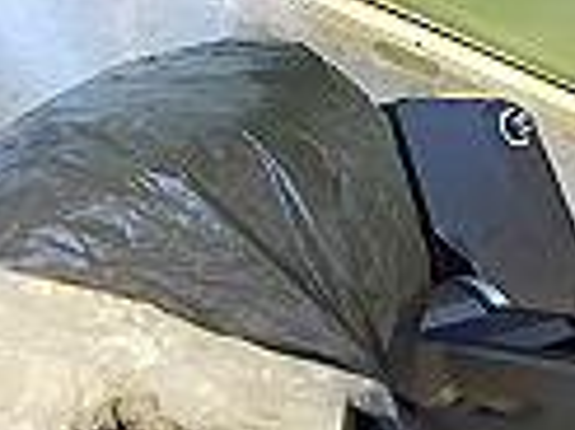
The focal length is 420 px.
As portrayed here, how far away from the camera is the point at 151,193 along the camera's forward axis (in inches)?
5.73

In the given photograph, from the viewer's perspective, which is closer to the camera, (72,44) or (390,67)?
(72,44)

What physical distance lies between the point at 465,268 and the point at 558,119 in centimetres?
79.7

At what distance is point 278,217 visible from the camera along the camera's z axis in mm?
152

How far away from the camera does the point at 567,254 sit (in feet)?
1.86

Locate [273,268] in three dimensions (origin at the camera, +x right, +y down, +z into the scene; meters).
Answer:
(-0.004, 0.018, 0.139)

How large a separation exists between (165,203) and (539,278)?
552 mm

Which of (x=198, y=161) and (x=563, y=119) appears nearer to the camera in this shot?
(x=198, y=161)

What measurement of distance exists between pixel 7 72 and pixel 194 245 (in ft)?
2.36

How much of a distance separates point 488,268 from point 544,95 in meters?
0.74

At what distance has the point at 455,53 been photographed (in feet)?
3.13

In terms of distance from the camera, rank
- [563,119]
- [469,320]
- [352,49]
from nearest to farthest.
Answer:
[469,320]
[352,49]
[563,119]

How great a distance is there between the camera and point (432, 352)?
286 mm

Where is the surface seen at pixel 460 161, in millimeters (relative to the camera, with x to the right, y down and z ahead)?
(230, -71, 557)

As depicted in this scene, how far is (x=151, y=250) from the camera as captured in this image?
0.14 m

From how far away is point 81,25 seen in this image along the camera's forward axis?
72.6 cm

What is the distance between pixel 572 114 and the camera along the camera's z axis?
1.08 m

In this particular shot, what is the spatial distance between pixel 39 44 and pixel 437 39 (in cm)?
78.6

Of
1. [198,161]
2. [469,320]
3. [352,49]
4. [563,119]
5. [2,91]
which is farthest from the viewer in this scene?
[563,119]

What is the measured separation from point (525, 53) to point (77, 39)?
3.223ft

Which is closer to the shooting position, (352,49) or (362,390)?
(362,390)

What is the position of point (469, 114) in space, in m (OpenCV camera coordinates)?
(0.253, -0.140, 0.582)

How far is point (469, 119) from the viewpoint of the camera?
1.902ft
